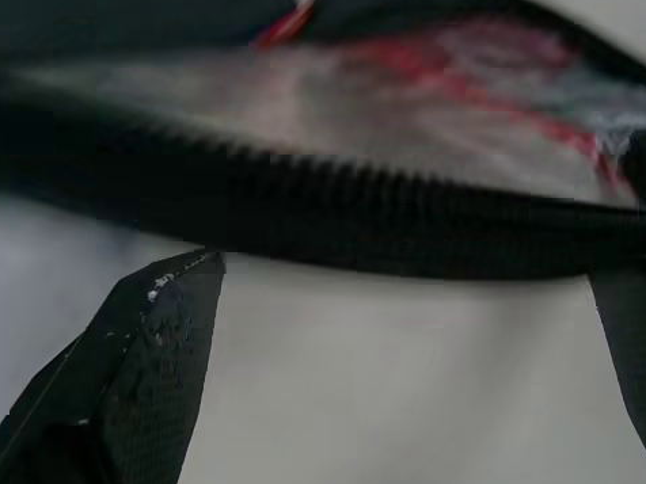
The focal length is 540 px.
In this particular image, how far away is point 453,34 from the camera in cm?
23.3

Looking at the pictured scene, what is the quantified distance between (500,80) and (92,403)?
206 millimetres

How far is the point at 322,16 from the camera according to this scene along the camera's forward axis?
0.235m

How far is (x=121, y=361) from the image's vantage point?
0.064 metres

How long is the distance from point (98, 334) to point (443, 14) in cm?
22.4

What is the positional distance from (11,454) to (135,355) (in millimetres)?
15

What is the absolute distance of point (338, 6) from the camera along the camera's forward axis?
0.240 metres

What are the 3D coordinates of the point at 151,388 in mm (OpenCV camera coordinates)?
(-22, 19, 70)

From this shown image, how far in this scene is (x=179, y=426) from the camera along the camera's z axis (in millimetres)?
79

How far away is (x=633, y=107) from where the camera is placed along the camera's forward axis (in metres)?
0.213

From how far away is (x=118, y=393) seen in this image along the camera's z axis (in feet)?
0.204

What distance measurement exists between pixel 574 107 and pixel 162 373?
199 millimetres

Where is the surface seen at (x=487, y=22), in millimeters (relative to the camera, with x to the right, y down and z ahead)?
(77, -103, 240)

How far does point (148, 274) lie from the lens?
80mm

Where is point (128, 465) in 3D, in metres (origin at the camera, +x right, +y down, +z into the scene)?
(-0.022, 0.026, 0.064)

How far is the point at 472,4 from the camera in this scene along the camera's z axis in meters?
0.246

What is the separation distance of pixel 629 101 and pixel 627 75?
18mm
